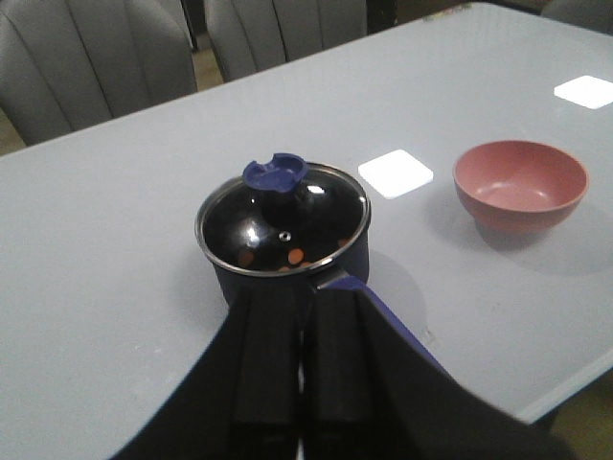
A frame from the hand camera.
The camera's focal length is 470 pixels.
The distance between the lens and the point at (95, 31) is 126 cm.
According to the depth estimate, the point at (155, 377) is 44 cm from the camera.
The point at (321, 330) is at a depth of 10 cm.
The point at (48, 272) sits 58 cm from the camera.
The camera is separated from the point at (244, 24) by 136 cm.
